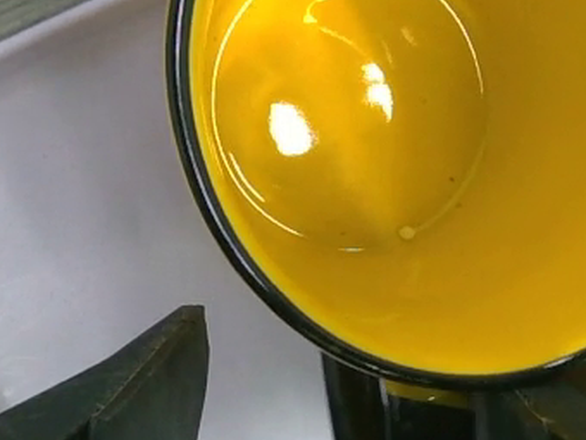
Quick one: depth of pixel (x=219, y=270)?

The camera is 0.174 m from pixel (x=219, y=270).

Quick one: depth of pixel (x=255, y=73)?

The camera is 0.160 m from pixel (x=255, y=73).

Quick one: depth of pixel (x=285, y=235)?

The camera is 0.163 m from pixel (x=285, y=235).

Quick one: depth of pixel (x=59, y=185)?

The camera is 0.164 m from pixel (x=59, y=185).

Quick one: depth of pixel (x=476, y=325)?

The camera is 0.114 m from pixel (x=476, y=325).

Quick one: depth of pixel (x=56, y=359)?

The camera is 0.169 m from pixel (x=56, y=359).

